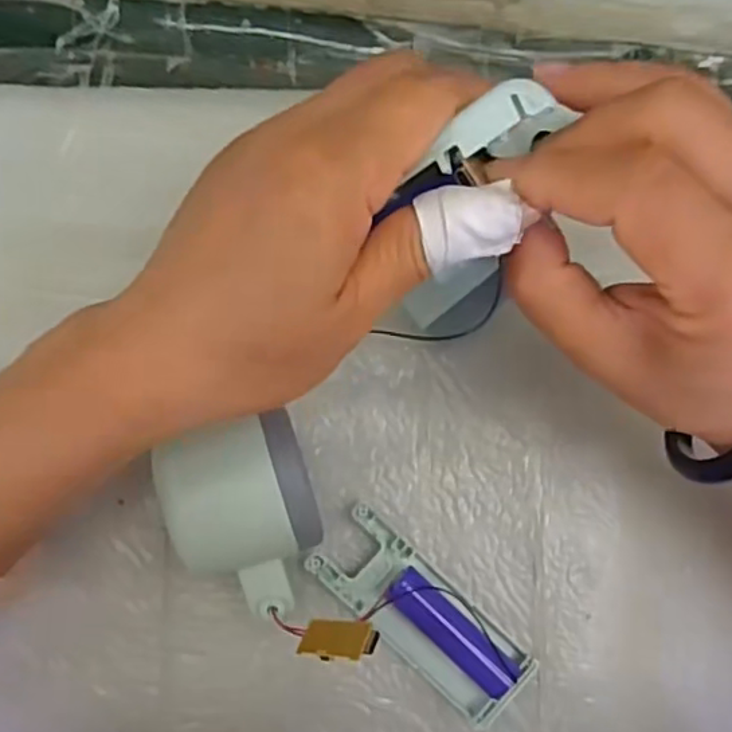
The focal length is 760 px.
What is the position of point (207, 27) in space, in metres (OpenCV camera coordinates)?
(-0.068, -0.141, 0.353)

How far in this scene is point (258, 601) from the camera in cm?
28.9

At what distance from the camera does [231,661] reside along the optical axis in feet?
1.015

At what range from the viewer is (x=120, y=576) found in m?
0.313

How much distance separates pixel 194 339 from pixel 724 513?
25.3cm

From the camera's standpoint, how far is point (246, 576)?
28.9 cm

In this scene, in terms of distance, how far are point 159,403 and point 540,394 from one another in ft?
0.609

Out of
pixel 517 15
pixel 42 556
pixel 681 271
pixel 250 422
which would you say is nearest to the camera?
pixel 681 271

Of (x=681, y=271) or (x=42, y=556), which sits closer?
(x=681, y=271)

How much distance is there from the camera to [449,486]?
1.089ft

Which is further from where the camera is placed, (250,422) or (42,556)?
(42,556)

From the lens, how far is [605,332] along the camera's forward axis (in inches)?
8.77

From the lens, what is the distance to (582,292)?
0.225 metres

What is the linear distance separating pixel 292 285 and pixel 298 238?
12mm

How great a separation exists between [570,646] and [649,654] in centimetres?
3.9

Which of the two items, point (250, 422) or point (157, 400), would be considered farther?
point (250, 422)

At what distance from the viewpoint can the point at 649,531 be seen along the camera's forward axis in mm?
328

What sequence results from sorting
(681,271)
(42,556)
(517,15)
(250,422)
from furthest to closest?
(517,15)
(42,556)
(250,422)
(681,271)

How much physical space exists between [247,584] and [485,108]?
0.623 ft

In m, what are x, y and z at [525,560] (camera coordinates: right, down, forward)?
(0.072, 0.089, 0.328)

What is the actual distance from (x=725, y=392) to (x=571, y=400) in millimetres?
116

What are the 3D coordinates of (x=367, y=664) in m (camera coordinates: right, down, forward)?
(0.001, 0.132, 0.314)

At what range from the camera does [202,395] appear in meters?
0.211
